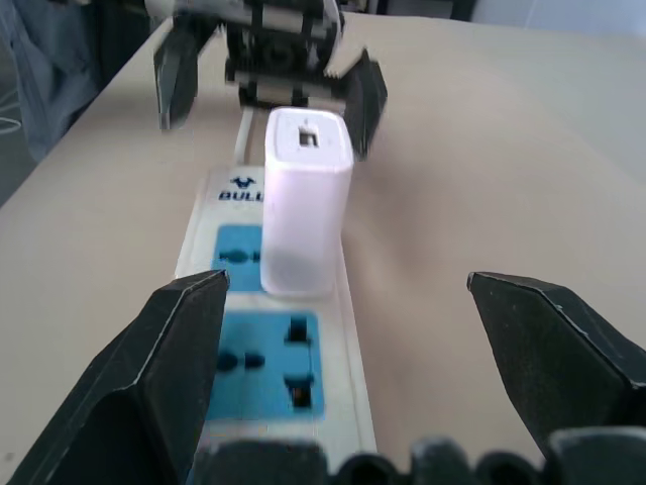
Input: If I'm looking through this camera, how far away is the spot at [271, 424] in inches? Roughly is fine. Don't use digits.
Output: four inches
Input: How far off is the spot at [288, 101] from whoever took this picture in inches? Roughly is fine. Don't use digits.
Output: eight inches
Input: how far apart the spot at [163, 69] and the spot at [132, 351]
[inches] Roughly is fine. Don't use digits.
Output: five inches
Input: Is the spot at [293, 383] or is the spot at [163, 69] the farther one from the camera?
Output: the spot at [163, 69]
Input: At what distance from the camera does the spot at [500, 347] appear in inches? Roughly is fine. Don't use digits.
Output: three inches
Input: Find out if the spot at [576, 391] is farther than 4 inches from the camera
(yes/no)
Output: no
